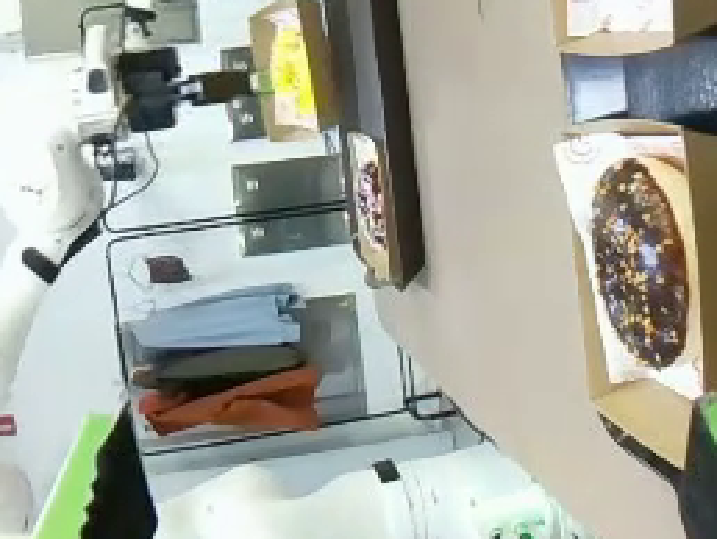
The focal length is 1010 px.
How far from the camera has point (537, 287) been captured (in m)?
0.68

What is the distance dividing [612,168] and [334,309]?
423.8cm

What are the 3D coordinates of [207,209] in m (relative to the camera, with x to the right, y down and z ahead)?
(-0.700, -0.269, 4.619)

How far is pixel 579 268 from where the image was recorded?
1.648 ft

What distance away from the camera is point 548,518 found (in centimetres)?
113.5

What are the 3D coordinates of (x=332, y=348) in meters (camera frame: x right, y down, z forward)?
(-0.123, 0.370, 4.675)

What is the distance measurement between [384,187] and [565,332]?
37.9 cm

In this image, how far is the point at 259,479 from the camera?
1.17 m

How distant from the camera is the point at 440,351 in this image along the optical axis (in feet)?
3.25

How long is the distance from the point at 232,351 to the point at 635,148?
4298 millimetres

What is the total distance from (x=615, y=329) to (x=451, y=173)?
0.41m

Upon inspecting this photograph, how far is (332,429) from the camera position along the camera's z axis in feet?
15.24

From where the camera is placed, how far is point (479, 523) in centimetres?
114.2

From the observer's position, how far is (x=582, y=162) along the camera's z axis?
474mm

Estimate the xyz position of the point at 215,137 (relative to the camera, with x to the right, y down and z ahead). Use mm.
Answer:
(-664, -602, 4602)

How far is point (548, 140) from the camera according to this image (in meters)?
0.62
